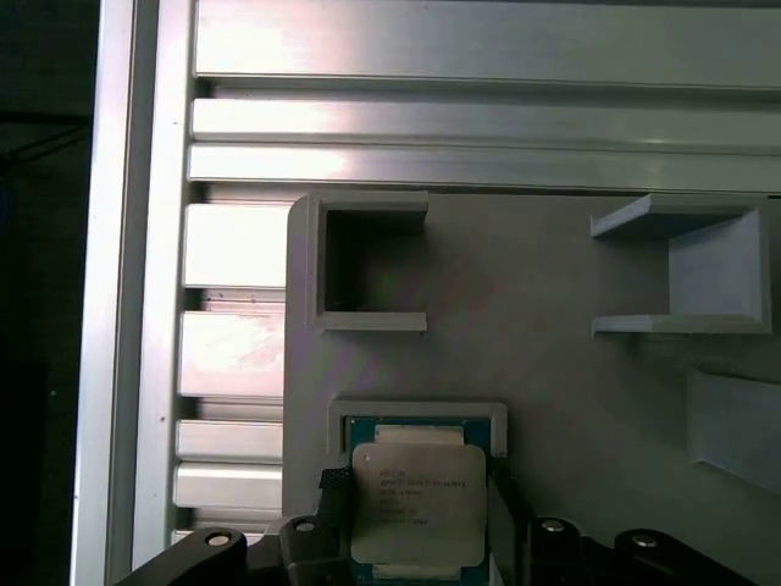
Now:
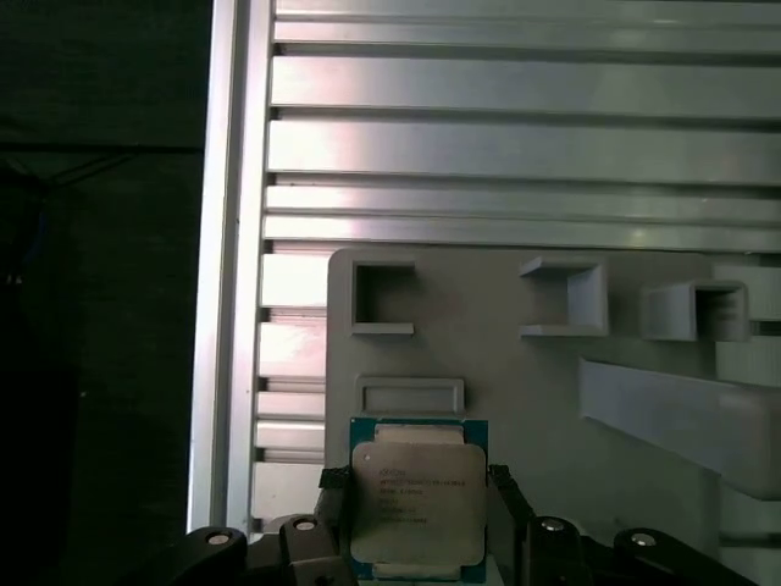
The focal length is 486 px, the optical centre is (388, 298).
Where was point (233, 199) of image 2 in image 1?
[143, 121]
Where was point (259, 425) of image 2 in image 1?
[180, 472]
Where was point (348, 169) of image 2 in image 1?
[318, 71]
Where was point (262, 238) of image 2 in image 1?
[187, 180]
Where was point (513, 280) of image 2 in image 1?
[581, 243]
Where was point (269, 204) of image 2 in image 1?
[197, 127]
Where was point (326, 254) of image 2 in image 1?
[285, 204]
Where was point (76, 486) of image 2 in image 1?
[45, 492]
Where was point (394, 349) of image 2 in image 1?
[392, 354]
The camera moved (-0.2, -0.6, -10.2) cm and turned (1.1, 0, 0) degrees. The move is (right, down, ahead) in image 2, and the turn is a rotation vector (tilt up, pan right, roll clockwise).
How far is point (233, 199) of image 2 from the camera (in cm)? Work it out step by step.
Match in image 1: (143, 121)
Lens distortion: small
Without the rotation = (143, 121) rotated by (-1.1, 0, 0) degrees = (145, 131)
Disparity in x = 145 - 233 = -88 px
Pixels from centre = 145 - 388 = -243 px
Depth = (focal length * move right - pixels from centre * move ahead) / disparity = (486 * (-0.2) - (-243) * (-10.2)) / (-88) = (-97.2 - 2478.6) / (-88) = -2575.8 / (-88) = 29.3 cm
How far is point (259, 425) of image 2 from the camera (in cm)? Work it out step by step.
Match in image 1: (180, 472)
Lens distortion: small
Without the rotation = (180, 472) rotated by (-1.1, 0, 0) degrees = (179, 483)
Disparity in x = 179 - 259 = -80 px
Pixels from centre = 179 - 388 = -209 px
Depth = (focal length * move right - pixels from centre * move ahead) / disparity = (486 * (-0.2) - (-209) * (-10.2)) / (-80) = (-97.2 - 2131.8) / (-80) = -2229 / (-80) = 27.9 cm
